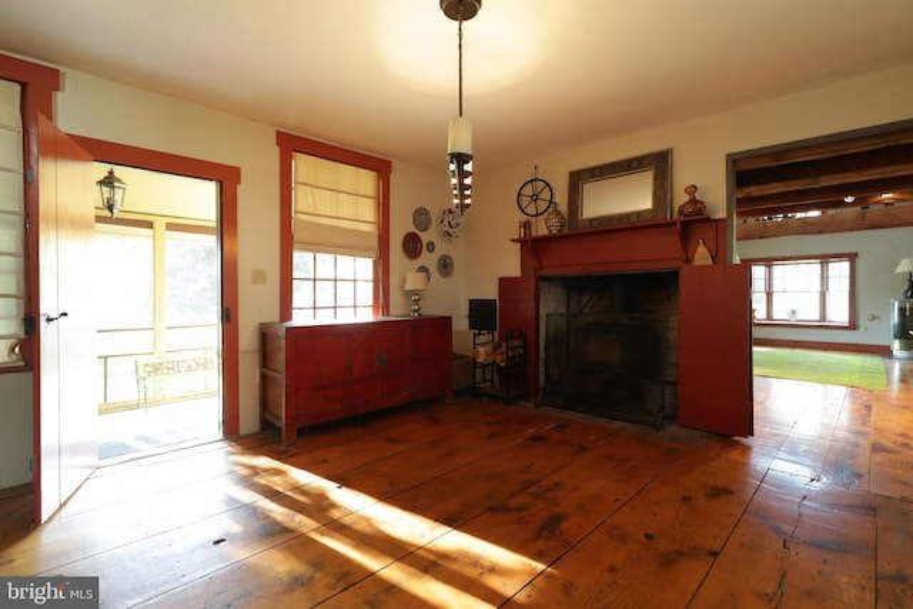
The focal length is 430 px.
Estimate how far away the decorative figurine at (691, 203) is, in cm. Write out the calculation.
Opposite edges: (691, 184), (691, 217)
True span ≈ 27.1 cm
Span in pixels = 217 - 184 = 33 px
Depth = focal length · true span / span in pixels = 430 · 27.1 / 33 = 353.1 cm
